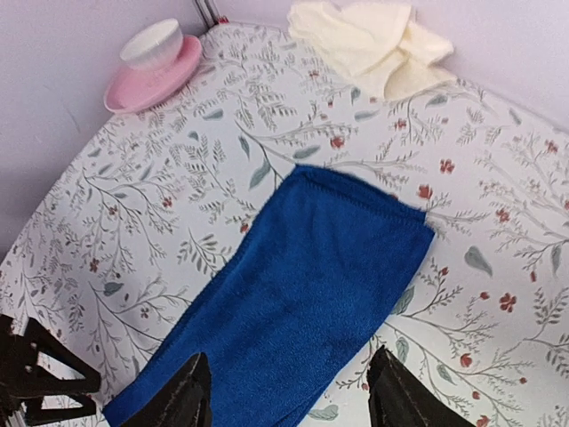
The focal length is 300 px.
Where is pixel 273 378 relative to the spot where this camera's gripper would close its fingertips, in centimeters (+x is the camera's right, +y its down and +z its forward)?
(-1.1, 7.7, 11.9)

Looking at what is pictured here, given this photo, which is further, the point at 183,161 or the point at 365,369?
the point at 183,161

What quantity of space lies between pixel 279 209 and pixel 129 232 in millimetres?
188

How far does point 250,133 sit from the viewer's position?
349 mm

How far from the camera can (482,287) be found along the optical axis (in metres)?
0.21

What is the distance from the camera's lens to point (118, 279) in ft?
0.99

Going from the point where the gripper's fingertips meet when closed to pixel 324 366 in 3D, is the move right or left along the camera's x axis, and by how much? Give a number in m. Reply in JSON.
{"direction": "right", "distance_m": 0.028}

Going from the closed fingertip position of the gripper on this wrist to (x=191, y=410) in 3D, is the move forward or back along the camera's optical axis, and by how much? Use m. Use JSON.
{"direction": "back", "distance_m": 0.020}

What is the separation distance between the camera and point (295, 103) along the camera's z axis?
356 mm

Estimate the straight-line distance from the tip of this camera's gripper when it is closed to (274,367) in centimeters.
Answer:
14.2

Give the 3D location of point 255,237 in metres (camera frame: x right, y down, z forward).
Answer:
(-0.027, 0.024, 0.272)

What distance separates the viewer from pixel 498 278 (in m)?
0.21

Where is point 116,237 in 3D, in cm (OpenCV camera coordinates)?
(-20.6, 3.2, 32.9)

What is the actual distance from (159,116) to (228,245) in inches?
10.21

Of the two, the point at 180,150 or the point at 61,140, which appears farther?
the point at 61,140

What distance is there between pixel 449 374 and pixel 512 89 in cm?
33.5

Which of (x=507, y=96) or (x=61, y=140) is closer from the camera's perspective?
(x=507, y=96)

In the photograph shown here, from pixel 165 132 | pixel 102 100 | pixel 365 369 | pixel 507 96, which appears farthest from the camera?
pixel 102 100

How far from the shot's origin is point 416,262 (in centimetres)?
23.1

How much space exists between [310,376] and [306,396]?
0.02 metres

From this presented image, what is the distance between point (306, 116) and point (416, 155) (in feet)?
0.44

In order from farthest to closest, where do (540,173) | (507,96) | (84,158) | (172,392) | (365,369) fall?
(84,158) > (507,96) > (540,173) > (365,369) > (172,392)

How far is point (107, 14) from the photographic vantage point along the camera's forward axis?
0.40m

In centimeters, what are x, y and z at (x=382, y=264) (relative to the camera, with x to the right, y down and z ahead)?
(7.9, 4.3, 23.7)

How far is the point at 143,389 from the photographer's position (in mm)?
230

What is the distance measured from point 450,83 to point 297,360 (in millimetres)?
353

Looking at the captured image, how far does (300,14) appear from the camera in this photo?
1.287 ft
